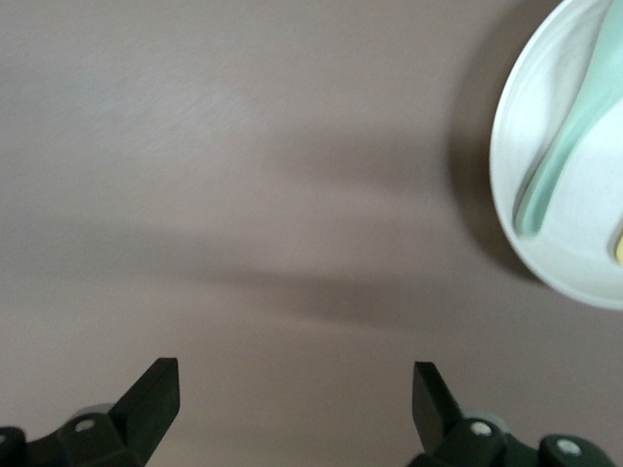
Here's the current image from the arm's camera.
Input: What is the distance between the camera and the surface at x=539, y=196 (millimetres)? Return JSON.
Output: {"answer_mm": 239}
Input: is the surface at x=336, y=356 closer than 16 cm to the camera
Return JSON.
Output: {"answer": false}
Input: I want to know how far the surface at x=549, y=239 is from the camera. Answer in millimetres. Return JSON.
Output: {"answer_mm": 250}
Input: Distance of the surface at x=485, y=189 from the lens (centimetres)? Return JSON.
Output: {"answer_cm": 24.8}
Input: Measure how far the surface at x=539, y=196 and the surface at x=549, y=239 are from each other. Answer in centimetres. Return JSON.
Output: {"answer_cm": 3.1}
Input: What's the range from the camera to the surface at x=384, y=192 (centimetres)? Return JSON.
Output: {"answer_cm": 24.7}
